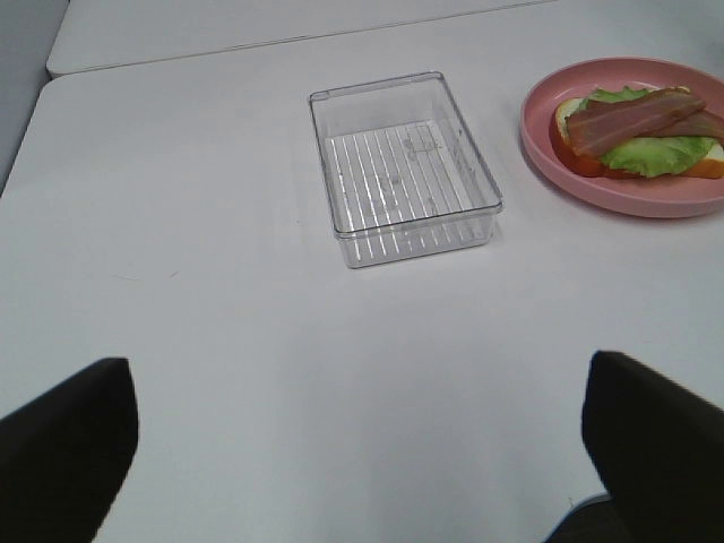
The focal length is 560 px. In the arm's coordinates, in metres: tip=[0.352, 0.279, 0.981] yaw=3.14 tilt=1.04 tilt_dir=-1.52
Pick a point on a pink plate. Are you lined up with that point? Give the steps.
Pink plate: pixel (664, 197)
Going straight down, the gripper lands: below the image
Gap right in the image ≈ 0.243 m
Gap up in the image ≈ 0.276 m
Image right, in the arm's axes = (cos(yaw), sin(yaw)) = (cos(3.14), sin(3.14)) = (-1.000, 0.002)
Image up, in the arm's axes = (-sin(yaw), cos(yaw)) = (-0.002, -1.000)
Move = gap right · image right + gap up · image up = 0.243 · (-1.000, 0.002) + 0.276 · (-0.002, -1.000) = (-0.244, -0.276) m
Goal = tip + move = (0.352, 0.279) + (-0.244, -0.276) = (0.108, 0.003) m
Distance to move = √((-0.244)² + (-0.276)²) = 0.368 m
Lined up (within 0.02 m)? 0.368 ≥ 0.02, so no
